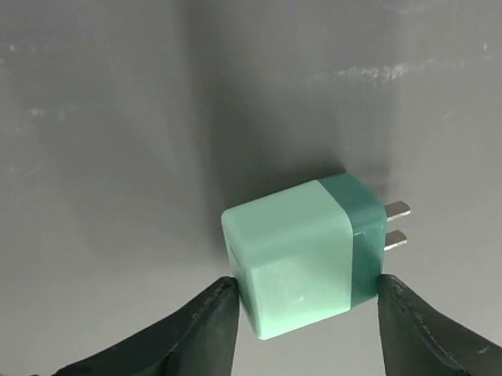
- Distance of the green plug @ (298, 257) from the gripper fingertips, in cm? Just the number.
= 2.8
